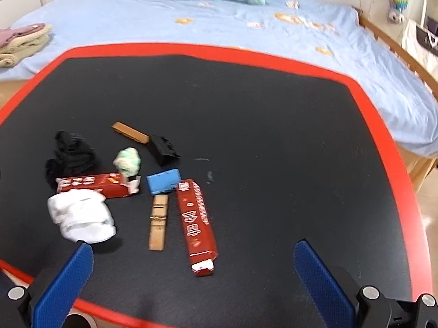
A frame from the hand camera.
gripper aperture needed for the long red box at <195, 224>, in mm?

25 millimeters

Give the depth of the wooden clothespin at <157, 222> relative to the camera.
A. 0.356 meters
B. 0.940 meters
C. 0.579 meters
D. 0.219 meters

D

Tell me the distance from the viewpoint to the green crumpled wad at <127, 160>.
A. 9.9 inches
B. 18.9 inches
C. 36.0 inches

A

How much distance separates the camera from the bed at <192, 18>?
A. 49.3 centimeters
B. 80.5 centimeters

B

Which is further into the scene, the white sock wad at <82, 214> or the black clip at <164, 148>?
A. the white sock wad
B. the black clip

B

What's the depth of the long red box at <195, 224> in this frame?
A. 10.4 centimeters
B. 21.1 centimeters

B

